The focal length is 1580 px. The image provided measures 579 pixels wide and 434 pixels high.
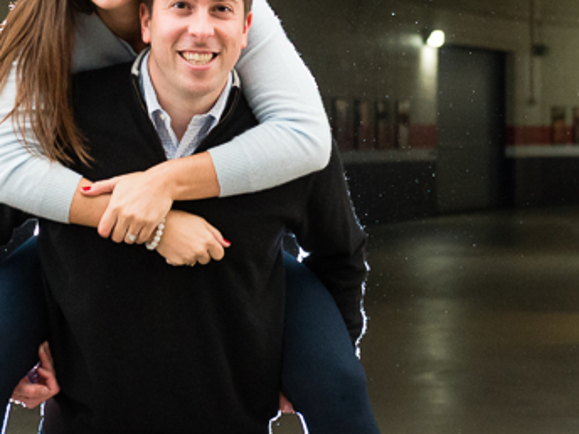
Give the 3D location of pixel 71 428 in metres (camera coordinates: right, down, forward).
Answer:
(-0.28, 0.28, 2.04)

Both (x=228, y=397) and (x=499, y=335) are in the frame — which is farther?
(x=499, y=335)

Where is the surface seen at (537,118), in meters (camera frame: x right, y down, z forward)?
(3.83, -1.52, 24.78)

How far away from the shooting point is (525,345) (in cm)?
925

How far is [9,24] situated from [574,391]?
6002mm

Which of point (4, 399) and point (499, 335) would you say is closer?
point (4, 399)

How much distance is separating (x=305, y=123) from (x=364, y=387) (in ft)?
1.09

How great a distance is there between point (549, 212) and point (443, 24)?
3.62 meters

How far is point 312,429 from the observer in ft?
6.45

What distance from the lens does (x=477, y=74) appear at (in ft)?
77.7

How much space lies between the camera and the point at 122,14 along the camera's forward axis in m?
2.06

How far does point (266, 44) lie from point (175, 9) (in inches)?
7.3

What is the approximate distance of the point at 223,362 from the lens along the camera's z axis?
1.95m

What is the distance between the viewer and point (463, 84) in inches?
919

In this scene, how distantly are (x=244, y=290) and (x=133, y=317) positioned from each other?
0.46ft

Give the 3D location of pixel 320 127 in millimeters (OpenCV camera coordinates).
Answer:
(38, -111, 1943)

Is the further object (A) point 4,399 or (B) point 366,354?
(B) point 366,354

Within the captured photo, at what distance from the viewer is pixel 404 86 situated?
2129cm

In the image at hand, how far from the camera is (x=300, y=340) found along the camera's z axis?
6.51 feet

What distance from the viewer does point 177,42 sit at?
6.24 ft

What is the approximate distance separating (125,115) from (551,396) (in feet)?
19.0
